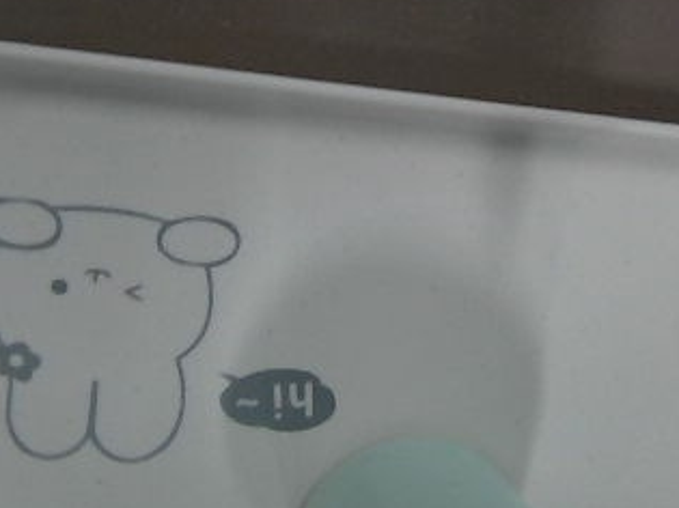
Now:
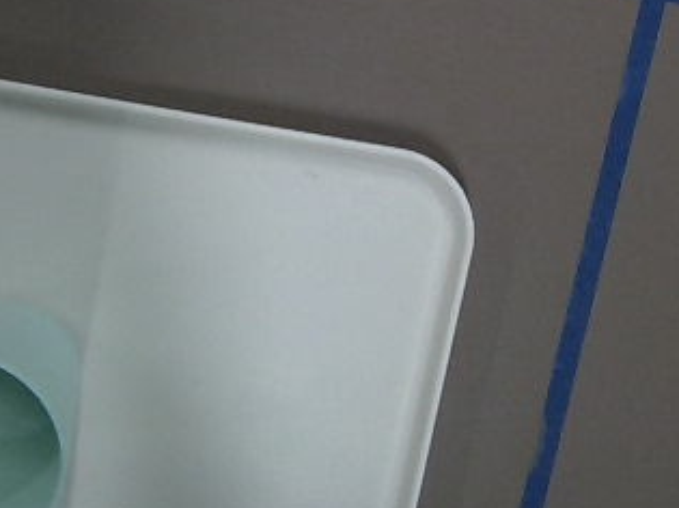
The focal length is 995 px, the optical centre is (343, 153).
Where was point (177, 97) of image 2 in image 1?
[654, 105]
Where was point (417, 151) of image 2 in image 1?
out of view
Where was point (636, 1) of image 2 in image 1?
out of view
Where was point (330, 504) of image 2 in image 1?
out of view
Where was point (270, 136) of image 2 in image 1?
out of view
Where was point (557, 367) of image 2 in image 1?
out of view
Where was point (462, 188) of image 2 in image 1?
out of view
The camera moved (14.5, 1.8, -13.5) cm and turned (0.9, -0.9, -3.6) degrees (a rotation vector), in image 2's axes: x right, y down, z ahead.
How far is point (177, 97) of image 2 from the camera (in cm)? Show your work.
Match in image 1: (654, 105)
Lens distortion: small
Without the rotation = (654, 105) rotated by (-0.9, 0.9, 3.6) degrees = (673, 141)
Shift in x = 673 - 177 = 496 px
Pixels from centre = 673 - 343 = 330 px
Depth = (focal length * move right - pixels from centre * move ahead) / shift = (995 * 14.5 - 330 * (-13.5)) / 496 = (14427.5 - (-4455)) / 496 = 18882.5 / 496 = 38.1 cm
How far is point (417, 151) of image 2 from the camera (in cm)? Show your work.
Match in image 1: out of view, so can't triangulate
Depth by eye ~ 39.2 cm
